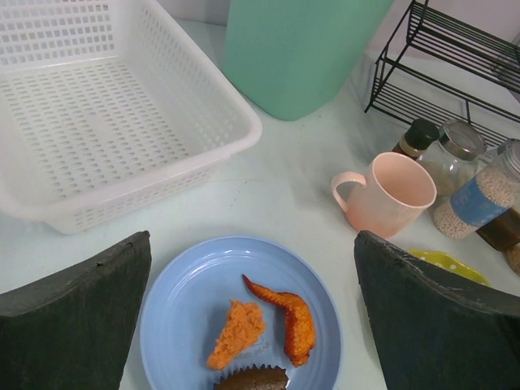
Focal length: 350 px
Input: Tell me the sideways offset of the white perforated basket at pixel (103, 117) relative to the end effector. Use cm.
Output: 20.5 cm to the left
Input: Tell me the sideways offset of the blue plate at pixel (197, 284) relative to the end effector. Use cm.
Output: 6.0 cm to the left
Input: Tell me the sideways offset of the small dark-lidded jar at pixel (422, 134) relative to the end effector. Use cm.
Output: 22.9 cm to the right
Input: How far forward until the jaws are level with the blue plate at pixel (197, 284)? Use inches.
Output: approx. 3.3 in
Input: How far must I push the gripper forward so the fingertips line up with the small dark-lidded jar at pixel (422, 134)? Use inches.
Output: approx. 11.3 in
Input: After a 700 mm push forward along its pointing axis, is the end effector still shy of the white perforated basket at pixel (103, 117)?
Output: no
